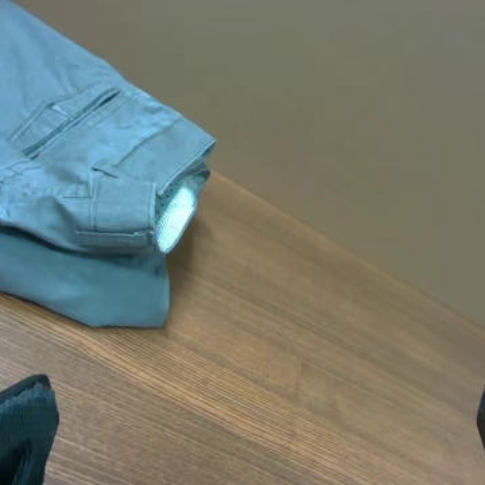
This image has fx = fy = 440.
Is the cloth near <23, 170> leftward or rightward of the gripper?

left

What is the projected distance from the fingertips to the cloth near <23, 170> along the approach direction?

around 20.8 cm

